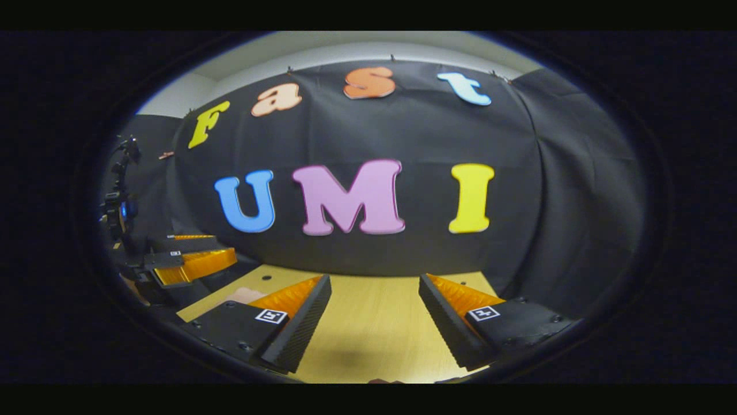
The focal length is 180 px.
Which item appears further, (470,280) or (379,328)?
(470,280)

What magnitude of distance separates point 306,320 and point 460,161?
0.61 metres

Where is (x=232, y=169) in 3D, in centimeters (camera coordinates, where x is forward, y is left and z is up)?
(54.8, 61.2, 26.3)

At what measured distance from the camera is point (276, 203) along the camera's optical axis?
2.023ft

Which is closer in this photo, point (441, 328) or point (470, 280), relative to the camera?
point (441, 328)

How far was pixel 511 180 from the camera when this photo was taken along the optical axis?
474mm

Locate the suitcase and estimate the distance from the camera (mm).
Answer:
(245, 295), 573 mm

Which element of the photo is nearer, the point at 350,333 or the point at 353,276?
the point at 350,333

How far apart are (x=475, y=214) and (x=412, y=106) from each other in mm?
489

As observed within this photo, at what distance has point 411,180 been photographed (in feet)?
1.76

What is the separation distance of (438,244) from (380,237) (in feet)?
0.72

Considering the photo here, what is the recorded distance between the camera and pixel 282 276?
73.4 centimetres

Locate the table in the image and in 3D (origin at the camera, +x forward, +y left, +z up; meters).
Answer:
(368, 328), at (0.456, 0.000, -0.392)

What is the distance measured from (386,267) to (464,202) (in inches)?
16.19

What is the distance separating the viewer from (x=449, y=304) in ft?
0.29

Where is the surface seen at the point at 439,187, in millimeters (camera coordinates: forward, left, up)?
(532, -233, 128)

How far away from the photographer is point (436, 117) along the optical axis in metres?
0.45

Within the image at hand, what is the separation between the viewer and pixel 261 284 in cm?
66.3

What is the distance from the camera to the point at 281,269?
79.0cm
